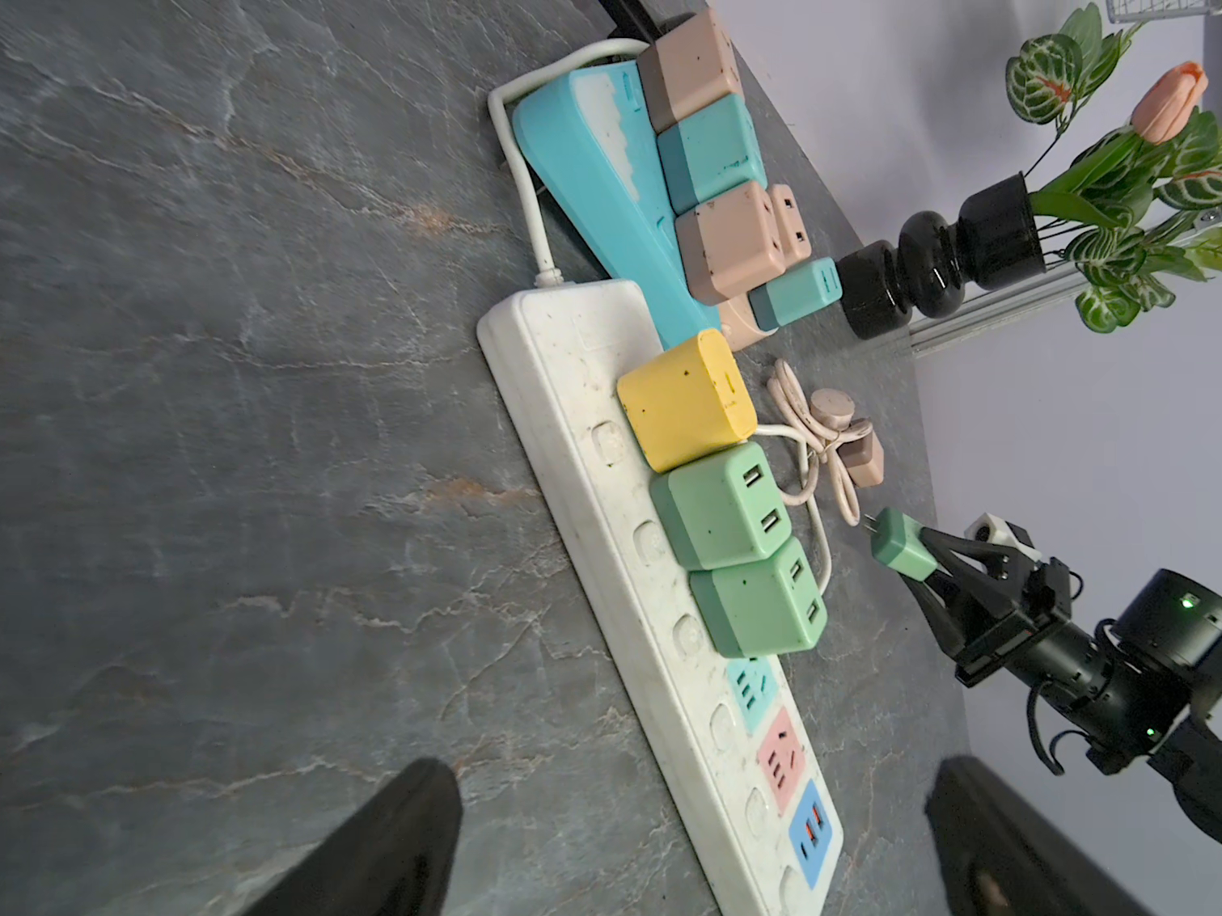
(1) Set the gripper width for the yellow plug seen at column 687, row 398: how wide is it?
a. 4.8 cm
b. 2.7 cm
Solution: a
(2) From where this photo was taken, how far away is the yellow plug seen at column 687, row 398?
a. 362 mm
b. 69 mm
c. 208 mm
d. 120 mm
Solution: c
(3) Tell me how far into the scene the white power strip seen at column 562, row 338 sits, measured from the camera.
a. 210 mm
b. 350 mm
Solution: a
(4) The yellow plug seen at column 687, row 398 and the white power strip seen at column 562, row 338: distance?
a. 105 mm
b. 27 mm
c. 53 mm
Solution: c
